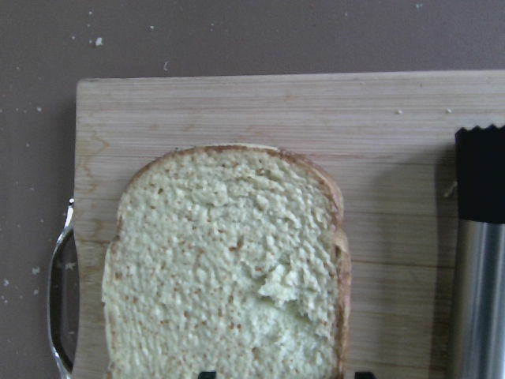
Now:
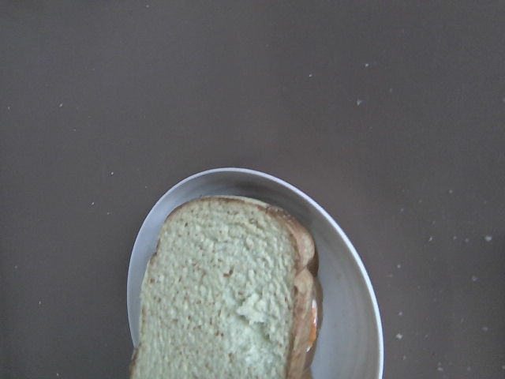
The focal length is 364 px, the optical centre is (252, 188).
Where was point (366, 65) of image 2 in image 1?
out of view
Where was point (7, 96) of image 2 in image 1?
out of view
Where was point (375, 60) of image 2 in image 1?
out of view
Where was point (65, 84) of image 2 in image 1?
out of view
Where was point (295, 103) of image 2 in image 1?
out of view
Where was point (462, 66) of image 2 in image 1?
out of view
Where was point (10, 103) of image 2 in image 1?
out of view
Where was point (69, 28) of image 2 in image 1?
out of view
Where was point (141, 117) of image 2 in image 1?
out of view
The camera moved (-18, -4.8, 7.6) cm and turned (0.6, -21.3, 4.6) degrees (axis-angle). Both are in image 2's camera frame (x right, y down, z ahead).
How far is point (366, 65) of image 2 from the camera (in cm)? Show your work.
In image 1: out of view, so can't triangulate
Depth by eye ≈ 21.4 cm
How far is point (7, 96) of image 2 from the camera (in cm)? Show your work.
In image 1: out of view, so can't triangulate
Depth by eye ≈ 43.7 cm
